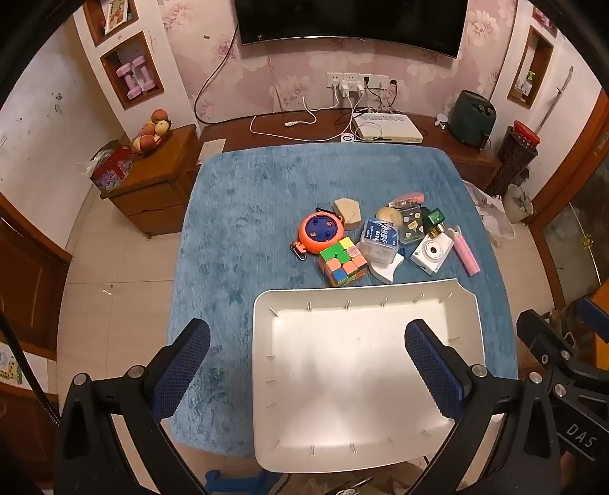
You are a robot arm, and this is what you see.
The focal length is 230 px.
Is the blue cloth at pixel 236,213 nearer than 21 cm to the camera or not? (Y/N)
N.

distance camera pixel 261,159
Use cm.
Pixel 261,159 sits about 51.7 cm away.

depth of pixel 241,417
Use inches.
Estimated at 11.3 in.

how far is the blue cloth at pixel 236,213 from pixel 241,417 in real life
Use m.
Somewhere around 0.373 m.

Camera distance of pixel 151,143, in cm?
82.9 cm.

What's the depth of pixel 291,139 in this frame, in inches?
The camera is 39.3 in from pixel 291,139.

